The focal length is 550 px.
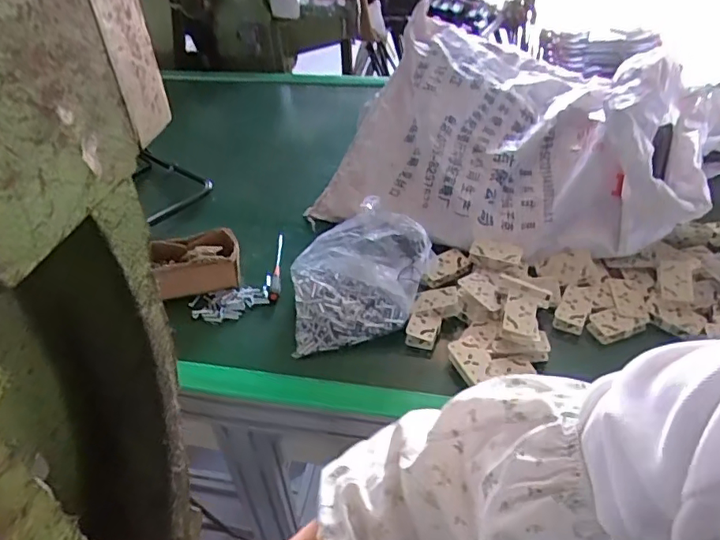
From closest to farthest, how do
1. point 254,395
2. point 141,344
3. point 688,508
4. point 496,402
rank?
point 141,344, point 688,508, point 496,402, point 254,395

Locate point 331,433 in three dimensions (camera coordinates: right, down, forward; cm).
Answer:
(-4.0, 23.0, 76.4)

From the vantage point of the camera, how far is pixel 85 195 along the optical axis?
0.132 m

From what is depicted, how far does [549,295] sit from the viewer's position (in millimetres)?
802

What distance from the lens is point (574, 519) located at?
0.956 ft

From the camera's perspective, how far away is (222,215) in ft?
3.849

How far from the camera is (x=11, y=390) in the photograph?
0.163 m

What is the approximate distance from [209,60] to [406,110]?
4.493ft

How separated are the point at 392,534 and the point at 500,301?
0.491 m

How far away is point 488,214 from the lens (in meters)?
0.912

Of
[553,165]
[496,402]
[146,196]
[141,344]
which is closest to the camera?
[141,344]

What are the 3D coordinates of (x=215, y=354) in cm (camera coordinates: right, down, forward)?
(-21.0, 12.2, 79.3)

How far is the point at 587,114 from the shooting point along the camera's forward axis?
1065 mm

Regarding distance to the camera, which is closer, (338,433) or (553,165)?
(338,433)

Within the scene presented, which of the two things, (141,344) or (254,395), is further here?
(254,395)

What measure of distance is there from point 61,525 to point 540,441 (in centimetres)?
24.3

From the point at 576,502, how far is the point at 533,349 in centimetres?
46.9

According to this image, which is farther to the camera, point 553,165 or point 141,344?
point 553,165

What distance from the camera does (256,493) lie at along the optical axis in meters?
0.918

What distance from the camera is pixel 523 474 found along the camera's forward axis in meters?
0.298

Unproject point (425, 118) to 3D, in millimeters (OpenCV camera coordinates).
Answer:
(120, -274, 997)

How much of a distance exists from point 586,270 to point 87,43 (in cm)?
84.2

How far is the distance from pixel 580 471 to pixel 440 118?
2.583 ft
